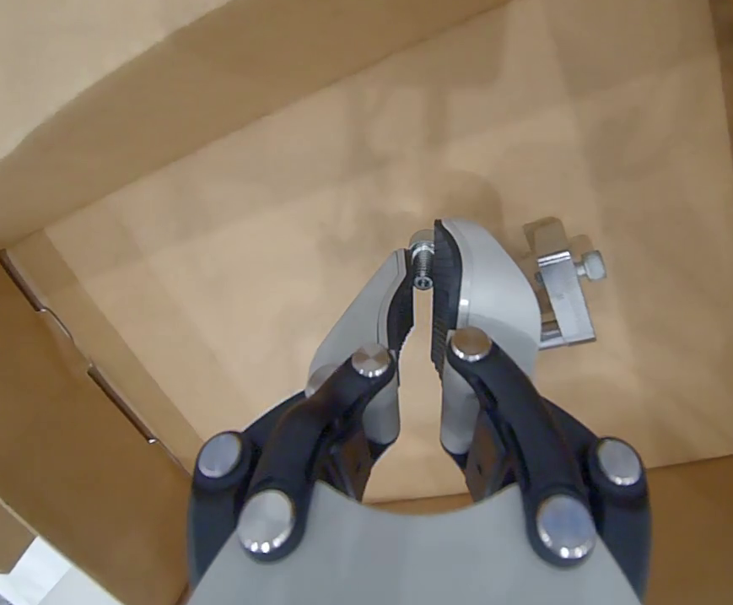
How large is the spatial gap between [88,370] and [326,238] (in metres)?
0.161

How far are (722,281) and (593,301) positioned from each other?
42mm

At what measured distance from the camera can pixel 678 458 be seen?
169 millimetres

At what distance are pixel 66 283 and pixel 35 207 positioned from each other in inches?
2.70

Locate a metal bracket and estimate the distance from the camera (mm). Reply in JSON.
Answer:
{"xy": [563, 294], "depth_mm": 118}

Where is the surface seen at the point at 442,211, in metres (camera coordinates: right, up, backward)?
(0.028, 0.032, -0.137)

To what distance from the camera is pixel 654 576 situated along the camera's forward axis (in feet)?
0.491

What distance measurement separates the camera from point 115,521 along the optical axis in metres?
0.222

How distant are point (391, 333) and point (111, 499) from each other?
204 millimetres

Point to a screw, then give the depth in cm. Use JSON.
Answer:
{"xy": [421, 264], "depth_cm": 12.3}

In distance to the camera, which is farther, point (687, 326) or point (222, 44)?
point (687, 326)

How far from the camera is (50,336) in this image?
212 millimetres

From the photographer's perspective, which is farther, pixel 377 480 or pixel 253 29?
pixel 377 480

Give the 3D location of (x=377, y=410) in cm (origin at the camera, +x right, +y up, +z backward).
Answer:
(0.3, -2.2, -8.9)

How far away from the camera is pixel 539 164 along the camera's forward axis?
0.394 ft

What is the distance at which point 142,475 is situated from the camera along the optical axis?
239 mm

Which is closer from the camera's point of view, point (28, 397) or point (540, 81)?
point (540, 81)

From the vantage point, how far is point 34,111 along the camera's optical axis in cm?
8.3

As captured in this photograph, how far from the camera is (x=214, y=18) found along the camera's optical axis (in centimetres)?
6.5
